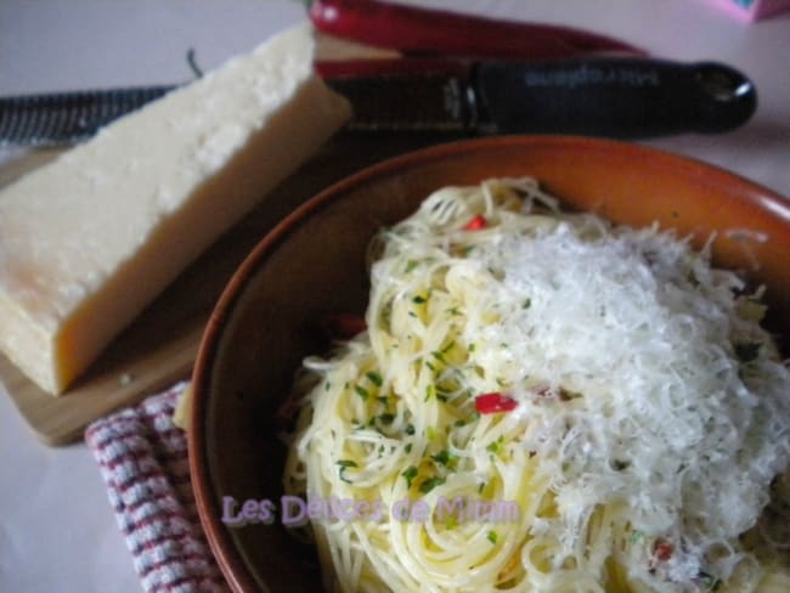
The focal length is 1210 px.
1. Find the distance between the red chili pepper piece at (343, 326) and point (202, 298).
5.8 cm
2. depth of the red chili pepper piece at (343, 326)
37.5 cm
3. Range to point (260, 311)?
35.1 cm
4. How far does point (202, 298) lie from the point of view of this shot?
40.7 cm
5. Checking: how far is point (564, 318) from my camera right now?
32.4 cm
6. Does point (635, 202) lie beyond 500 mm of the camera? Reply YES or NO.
NO
